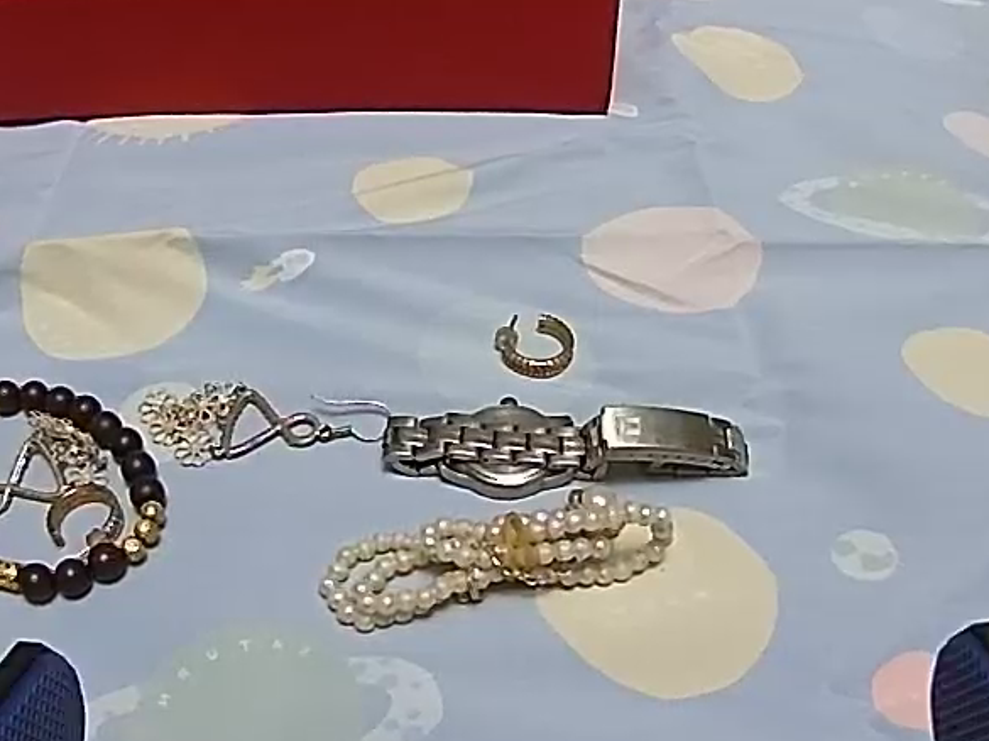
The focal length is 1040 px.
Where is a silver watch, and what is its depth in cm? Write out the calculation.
Position in the image: (501, 447)
Endpoints: (382, 449), (746, 449)
Span in pixels = 746 - 382 = 364 px
Physical span ≈ 7.9 cm
Distance from the camera = focal length · physical span / span in pixels = 1040 · 7.9 / 364 = 22.6 cm
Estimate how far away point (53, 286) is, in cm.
26.2
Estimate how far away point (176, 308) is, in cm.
25.8
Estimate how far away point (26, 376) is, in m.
0.24
